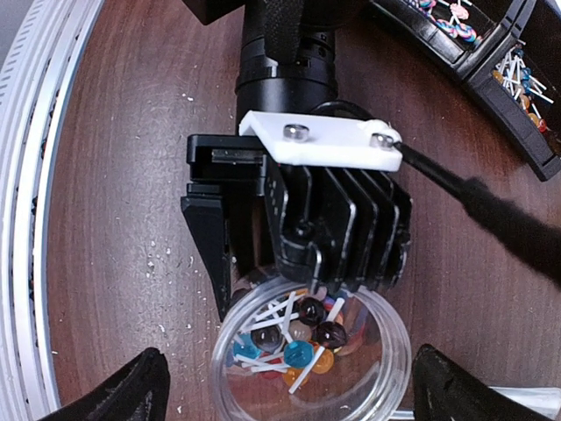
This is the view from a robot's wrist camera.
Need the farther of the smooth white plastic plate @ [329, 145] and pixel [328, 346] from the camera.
It's pixel [328, 346].

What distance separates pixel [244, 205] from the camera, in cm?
Estimated at 14.9 cm.

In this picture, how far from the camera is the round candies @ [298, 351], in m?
I'd estimate 0.127 m.

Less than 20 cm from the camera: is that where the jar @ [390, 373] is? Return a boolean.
true

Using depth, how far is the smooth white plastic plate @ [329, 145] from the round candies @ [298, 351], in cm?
About 9.7 cm, straight-line.

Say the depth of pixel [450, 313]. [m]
Depth: 0.204 m.

